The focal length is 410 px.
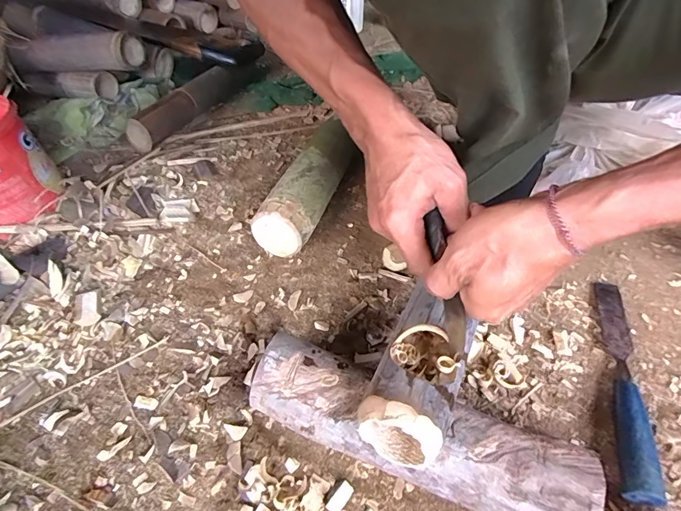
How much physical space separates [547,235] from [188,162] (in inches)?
22.99

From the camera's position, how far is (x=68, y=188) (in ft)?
1.866

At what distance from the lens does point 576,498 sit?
0.297m

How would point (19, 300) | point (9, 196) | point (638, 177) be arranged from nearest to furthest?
1. point (638, 177)
2. point (19, 300)
3. point (9, 196)

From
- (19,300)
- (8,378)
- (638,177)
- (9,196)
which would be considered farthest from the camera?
(9,196)

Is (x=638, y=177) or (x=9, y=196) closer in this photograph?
(x=638, y=177)

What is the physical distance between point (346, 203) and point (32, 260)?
1.371 feet

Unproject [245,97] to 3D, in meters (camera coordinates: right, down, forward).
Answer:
(-0.189, -0.312, 0.787)

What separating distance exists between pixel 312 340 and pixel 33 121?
28.40 inches

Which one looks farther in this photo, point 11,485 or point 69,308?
point 69,308

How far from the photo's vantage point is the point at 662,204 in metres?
0.216

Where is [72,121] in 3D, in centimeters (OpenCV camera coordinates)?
(-49.7, -24.7, 71.0)

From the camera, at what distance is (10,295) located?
0.476 meters

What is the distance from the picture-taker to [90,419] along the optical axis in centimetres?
38.3

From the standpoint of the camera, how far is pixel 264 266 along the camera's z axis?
517 mm

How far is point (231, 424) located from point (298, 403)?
0.083m

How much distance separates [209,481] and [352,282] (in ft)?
0.840

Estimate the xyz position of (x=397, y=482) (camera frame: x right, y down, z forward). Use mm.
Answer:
(47, 193, 352)

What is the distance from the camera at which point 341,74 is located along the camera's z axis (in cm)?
31.6

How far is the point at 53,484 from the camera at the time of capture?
1.133 feet

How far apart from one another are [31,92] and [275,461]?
857 mm

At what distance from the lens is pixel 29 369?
0.415 metres

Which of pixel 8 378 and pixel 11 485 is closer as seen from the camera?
pixel 11 485
